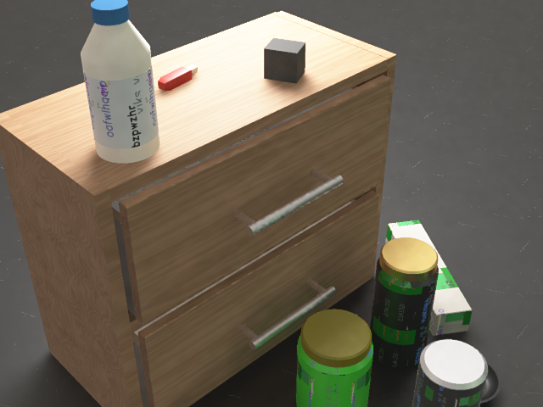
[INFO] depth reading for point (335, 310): 813 mm
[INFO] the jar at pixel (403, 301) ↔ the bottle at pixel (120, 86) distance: 401 mm
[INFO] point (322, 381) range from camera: 776 mm
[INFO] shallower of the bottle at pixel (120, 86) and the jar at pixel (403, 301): the bottle
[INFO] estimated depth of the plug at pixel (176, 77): 775 mm
